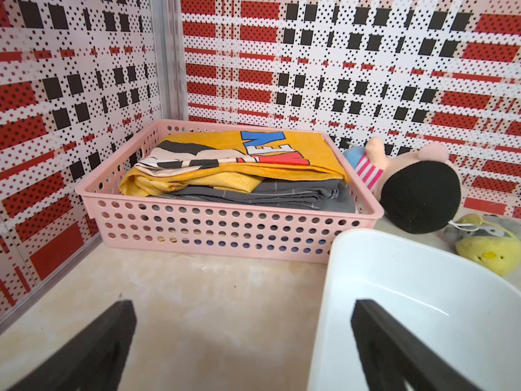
<question>quick check: the storage box at (x=154, y=222) left or right of the tool tip</question>
<answer>Left</answer>
<question>quick check: the yellow plush keychain at (x=484, y=237) left or right of the tool tip</question>
<answer>Right</answer>
<question>Robot, how far forward along the gripper's pointing direction is the storage box at (x=154, y=222) from your fingertips?</question>
<answer>160 mm</answer>
